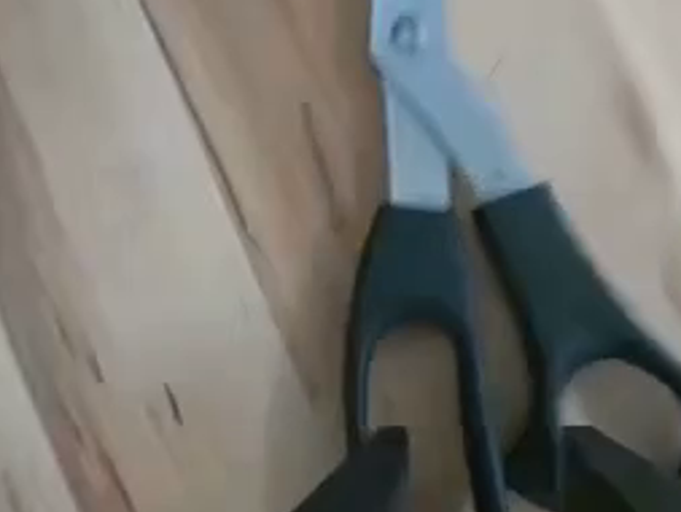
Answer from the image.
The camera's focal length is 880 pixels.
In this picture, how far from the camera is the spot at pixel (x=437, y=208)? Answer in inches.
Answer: 6.4 inches
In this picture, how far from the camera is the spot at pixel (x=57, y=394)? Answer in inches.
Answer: 6.1 inches
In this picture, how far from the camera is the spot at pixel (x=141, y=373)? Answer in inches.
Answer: 6.2 inches
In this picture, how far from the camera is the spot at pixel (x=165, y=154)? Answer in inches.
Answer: 6.4 inches
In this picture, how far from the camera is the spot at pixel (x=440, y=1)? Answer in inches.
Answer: 6.8 inches
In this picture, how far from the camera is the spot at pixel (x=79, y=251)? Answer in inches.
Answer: 6.3 inches
